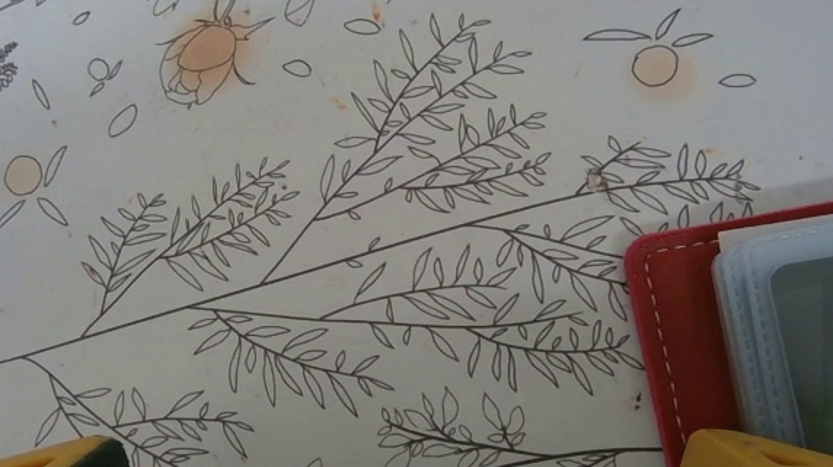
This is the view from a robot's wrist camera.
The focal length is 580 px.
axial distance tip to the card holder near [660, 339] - 1.5 centimeters
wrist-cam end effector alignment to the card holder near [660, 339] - right 4.5 centimeters, up 1.4 centimeters
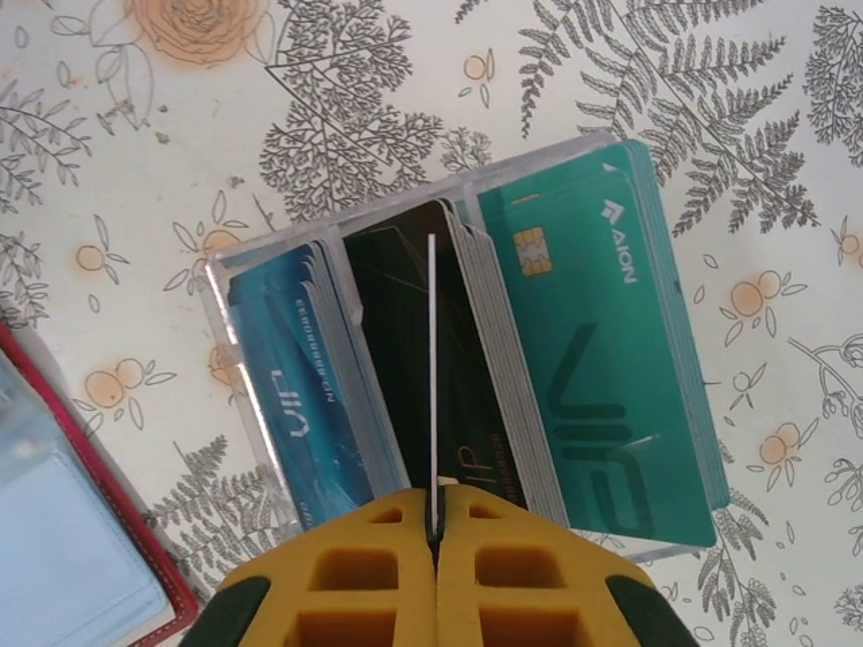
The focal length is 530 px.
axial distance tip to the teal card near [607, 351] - 3.8 centimeters
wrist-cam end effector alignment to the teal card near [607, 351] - right 4.0 centimeters, up 1.2 centimeters
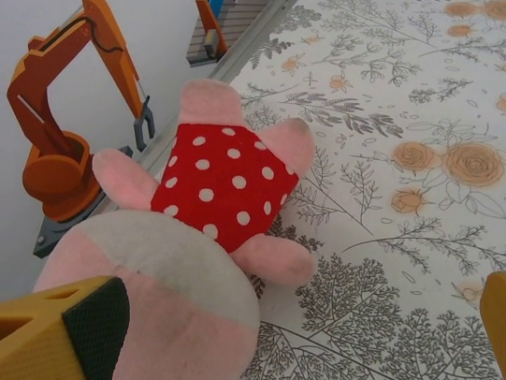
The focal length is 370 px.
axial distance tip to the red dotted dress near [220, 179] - 11.1 centimeters
